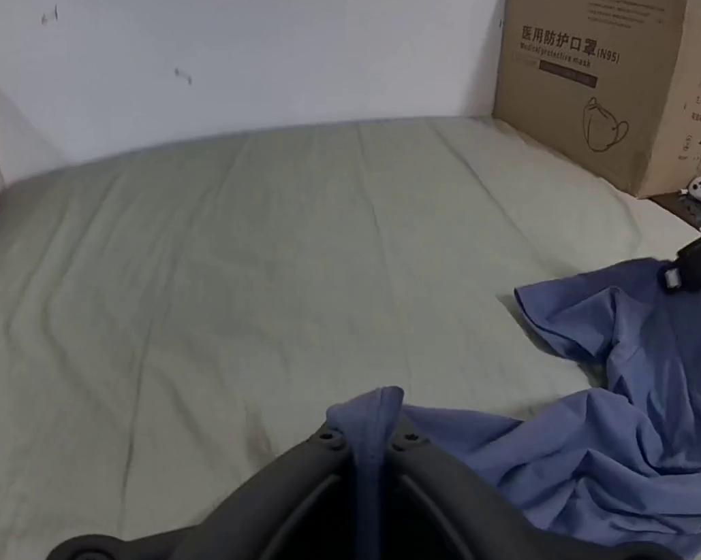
Input: Work out how far pixel (281, 152) is from the camera's viewpoint.
Output: 80.0 centimetres
Input: From this vantage point, how far off is pixel (258, 98)?
Output: 90.8 centimetres
Input: Tell me the distance from the viewpoint to pixel (335, 161).
Output: 75.4 centimetres
Input: Please compute the straight-line distance between pixel (545, 72) and pixel (335, 161).
Output: 64.5 centimetres
Input: what's the real distance pixel (430, 34) to pixel (182, 215)
Output: 83.5 centimetres
Input: Pixel (182, 215) — depth?
Output: 58.8 centimetres
Input: How far does pixel (430, 34) lie from the point of view of this shot?
Output: 92.1 centimetres
Input: How far is pixel (258, 98) away from pixel (534, 154)?
Output: 71.2 centimetres
